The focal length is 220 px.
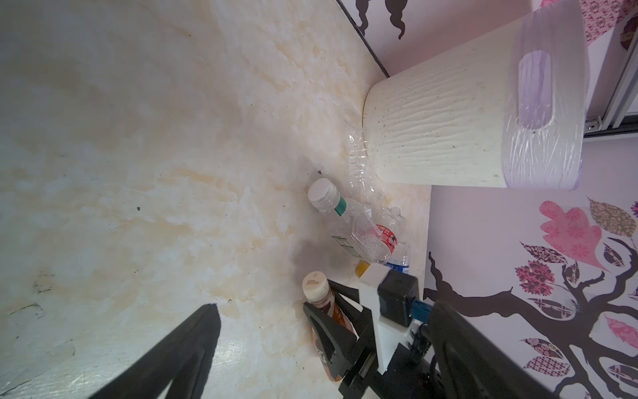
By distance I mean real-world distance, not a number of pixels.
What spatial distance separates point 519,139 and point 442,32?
31.3cm

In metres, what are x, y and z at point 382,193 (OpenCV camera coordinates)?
(0.142, 0.007, 0.524)

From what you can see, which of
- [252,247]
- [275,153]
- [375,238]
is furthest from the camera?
[375,238]

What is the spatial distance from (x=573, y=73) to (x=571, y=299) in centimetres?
61.1

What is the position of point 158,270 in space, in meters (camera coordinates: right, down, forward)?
(-0.149, 0.069, 0.201)

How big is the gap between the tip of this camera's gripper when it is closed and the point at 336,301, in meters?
0.222

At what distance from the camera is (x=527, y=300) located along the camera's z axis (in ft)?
2.025

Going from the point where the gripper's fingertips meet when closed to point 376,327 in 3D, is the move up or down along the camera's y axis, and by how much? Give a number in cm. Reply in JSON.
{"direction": "down", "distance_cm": 6.4}

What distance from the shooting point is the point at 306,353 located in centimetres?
33.8

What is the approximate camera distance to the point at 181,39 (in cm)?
21.7

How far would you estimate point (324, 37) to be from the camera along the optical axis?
374 millimetres

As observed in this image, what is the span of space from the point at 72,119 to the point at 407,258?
0.524 metres

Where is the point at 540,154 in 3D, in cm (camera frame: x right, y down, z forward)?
(28.7, -4.3, 29.3)

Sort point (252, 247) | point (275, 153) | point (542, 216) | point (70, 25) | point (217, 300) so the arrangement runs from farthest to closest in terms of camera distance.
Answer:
point (542, 216), point (275, 153), point (252, 247), point (217, 300), point (70, 25)

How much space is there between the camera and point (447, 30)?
47.3 centimetres

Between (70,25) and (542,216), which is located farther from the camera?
(542,216)

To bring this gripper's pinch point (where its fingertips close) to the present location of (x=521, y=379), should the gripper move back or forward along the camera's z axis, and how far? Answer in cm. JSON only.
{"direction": "back", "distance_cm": 3.6}

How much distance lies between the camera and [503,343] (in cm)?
62.6

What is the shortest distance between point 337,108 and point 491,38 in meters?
0.243

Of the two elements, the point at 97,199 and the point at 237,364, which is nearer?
the point at 97,199

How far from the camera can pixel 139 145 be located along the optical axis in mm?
193

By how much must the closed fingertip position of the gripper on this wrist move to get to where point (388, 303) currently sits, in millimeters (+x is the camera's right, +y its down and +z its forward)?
(55, 36, 89)

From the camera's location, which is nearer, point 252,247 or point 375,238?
point 252,247

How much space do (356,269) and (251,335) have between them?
0.199 meters

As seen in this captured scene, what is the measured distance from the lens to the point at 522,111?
286mm

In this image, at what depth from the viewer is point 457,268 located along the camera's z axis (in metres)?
0.744

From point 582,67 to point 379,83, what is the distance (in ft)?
0.966
